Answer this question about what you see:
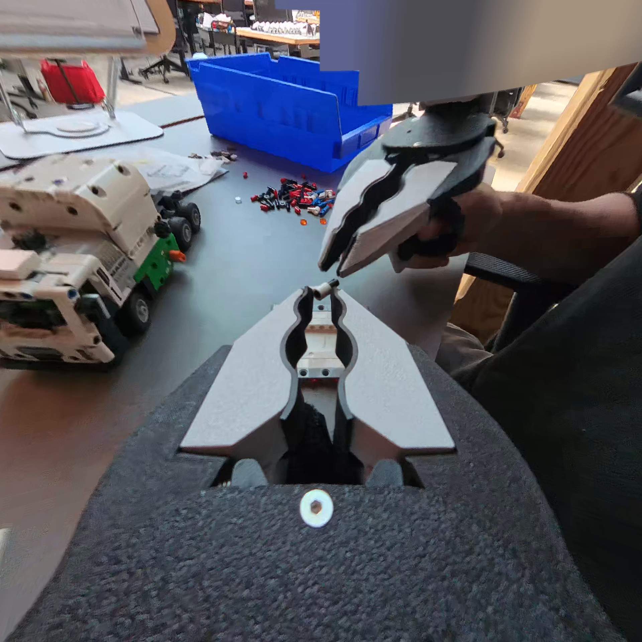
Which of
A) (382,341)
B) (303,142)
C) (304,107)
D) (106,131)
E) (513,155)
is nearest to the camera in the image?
(382,341)

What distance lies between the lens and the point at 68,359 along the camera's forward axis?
0.560 feet

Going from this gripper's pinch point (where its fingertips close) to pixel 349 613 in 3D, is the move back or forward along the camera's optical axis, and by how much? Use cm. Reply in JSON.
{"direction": "back", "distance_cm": 11.4}

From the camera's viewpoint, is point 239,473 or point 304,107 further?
point 304,107

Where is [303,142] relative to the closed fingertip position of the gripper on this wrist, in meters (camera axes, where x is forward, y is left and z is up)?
(0.269, 0.027, 0.264)

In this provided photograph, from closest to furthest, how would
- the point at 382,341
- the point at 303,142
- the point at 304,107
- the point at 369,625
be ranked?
1. the point at 369,625
2. the point at 382,341
3. the point at 304,107
4. the point at 303,142

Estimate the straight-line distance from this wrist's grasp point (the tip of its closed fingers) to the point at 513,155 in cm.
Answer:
375.5

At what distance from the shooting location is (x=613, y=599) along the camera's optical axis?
0.126 m

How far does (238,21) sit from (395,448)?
594.6 centimetres

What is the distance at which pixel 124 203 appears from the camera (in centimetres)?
18.2

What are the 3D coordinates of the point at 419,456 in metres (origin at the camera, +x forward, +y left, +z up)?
(0.063, -0.023, -0.032)

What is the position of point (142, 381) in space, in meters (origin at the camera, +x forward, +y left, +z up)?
(0.188, 0.124, -0.042)

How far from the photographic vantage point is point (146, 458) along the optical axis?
0.201 feet

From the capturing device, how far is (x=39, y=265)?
5.85 inches

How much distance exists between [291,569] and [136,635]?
0.85 inches

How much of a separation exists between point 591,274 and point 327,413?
339 millimetres

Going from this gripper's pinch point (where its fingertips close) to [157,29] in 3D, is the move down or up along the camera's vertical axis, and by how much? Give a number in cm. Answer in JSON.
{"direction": "up", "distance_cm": 42.1}

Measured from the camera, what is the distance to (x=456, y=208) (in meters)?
0.180

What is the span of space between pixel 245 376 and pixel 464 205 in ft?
0.687

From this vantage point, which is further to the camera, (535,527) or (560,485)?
(560,485)

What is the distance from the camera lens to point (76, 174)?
170 millimetres

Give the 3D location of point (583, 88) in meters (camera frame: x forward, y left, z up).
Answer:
(0.541, -0.528, 0.466)

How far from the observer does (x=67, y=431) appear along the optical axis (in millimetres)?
163

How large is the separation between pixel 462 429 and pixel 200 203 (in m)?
0.383

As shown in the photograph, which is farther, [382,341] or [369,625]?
[382,341]

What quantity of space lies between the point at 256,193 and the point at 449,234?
0.936 ft

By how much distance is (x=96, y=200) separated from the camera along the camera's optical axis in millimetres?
163
